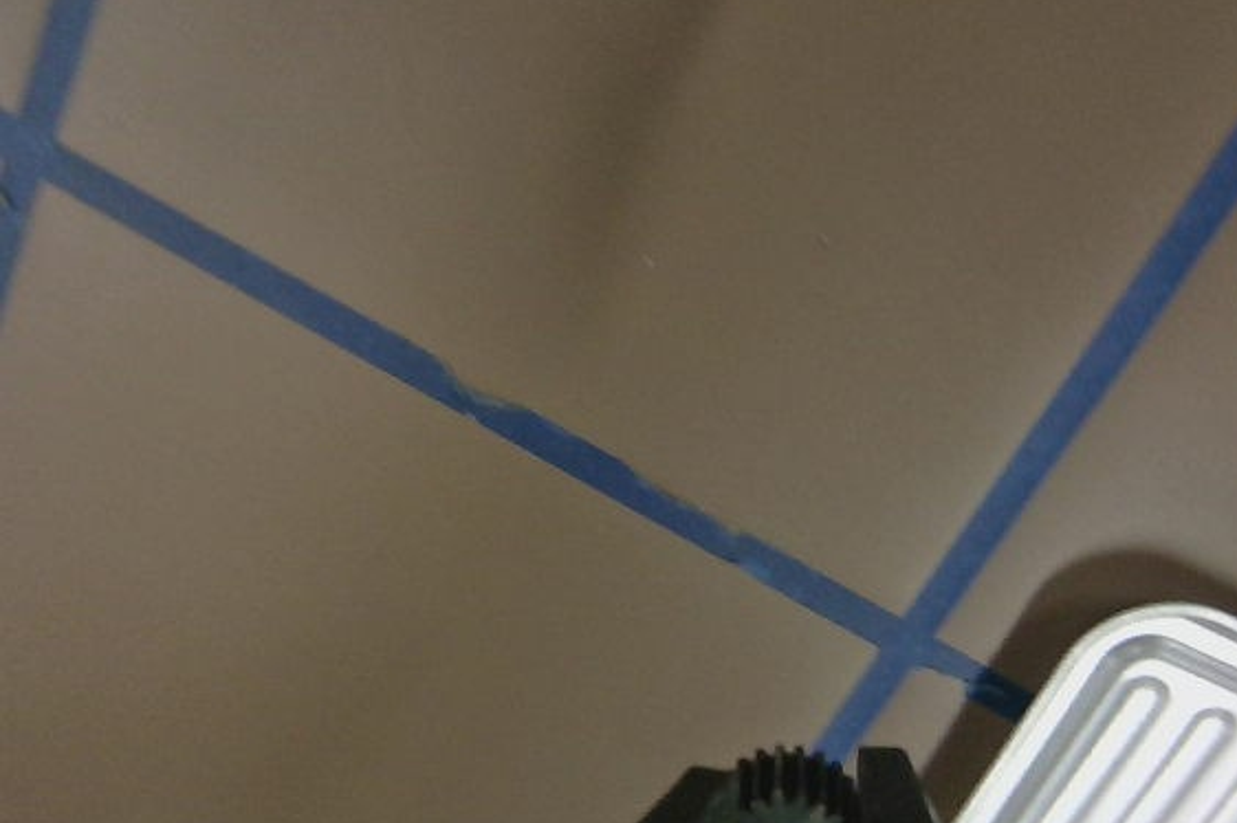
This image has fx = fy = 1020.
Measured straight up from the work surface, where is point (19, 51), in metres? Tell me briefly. Measured up from the work surface, point (19, 51) is at 0.000 m.
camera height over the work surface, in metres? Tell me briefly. The lens's height over the work surface is 0.237 m.
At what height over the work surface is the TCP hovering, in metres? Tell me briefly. The tool tip's height over the work surface is 0.103 m.
